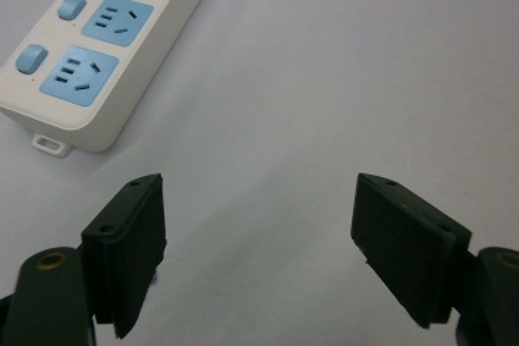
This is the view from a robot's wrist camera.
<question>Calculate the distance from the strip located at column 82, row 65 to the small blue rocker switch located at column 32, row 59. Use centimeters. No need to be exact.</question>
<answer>3 cm</answer>
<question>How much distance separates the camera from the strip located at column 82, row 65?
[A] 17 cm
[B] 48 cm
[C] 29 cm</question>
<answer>A</answer>
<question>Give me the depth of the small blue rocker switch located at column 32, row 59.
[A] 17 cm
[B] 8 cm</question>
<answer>A</answer>
